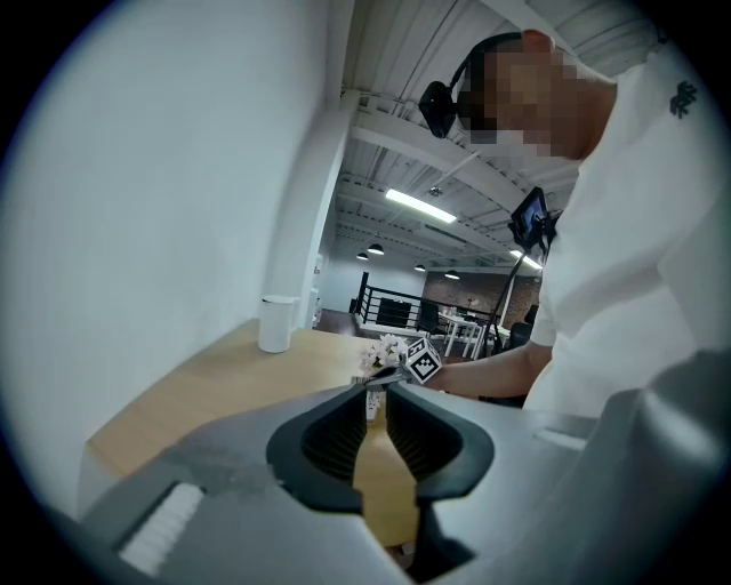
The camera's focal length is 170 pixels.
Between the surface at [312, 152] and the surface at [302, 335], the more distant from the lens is the surface at [312, 152].
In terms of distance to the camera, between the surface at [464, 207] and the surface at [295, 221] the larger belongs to the surface at [464, 207].
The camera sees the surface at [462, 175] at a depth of 1.65 m.
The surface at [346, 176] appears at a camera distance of 2.73 m.
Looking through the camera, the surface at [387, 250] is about 4.26 m away.
